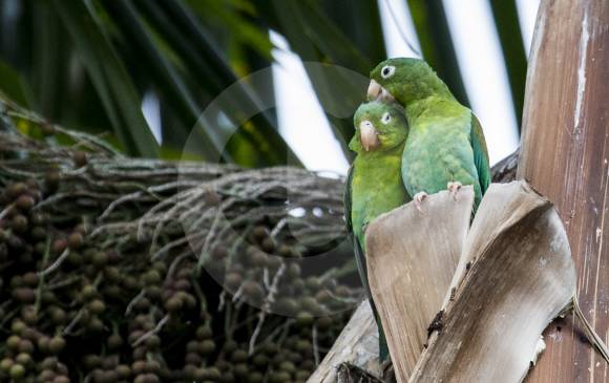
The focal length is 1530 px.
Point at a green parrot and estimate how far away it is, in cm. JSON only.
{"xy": [374, 178], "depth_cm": 98.1}
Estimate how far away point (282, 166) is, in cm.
122.6
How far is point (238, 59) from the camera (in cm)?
131.1
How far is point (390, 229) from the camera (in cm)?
83.1
